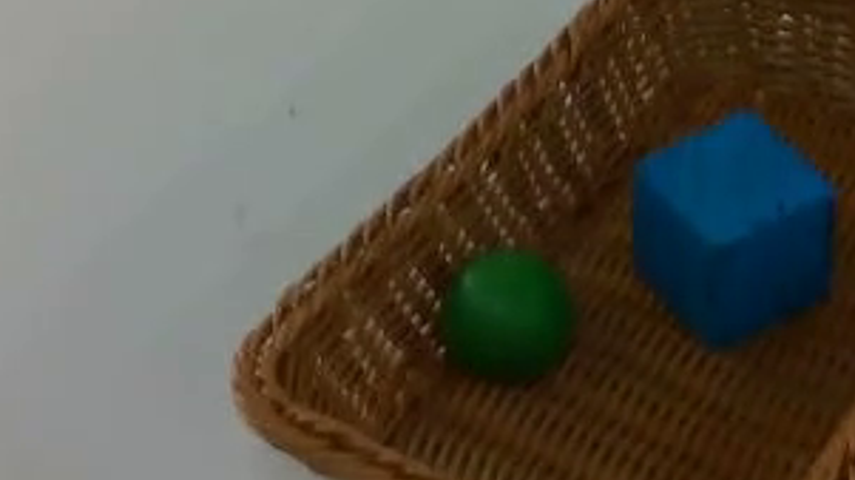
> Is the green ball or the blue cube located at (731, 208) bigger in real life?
blue cube
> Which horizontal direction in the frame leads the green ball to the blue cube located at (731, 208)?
right
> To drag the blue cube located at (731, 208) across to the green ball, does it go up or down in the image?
down
